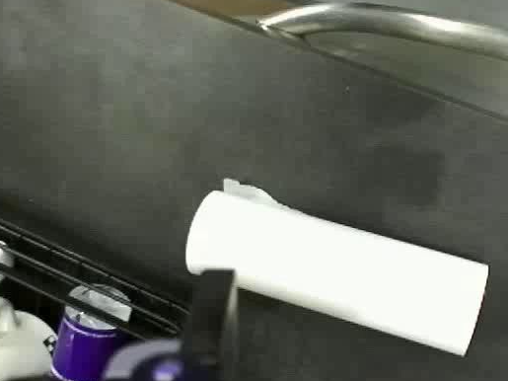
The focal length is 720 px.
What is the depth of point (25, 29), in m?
0.586
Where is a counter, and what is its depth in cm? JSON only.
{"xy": [86, 92], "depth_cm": 58.7}
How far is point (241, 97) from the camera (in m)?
0.550
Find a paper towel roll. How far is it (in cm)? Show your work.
Location: (342, 268)
Opposite edges: (190, 227), (479, 312)
Span in pixels = √((479 - 190)² + (312 - 227)²) = 301 px
Actual span ≈ 20.7 cm
Depth = focal length × actual span / span in pixels = 720 × 20.7 / 301 = 49.5 cm
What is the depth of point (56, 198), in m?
0.623
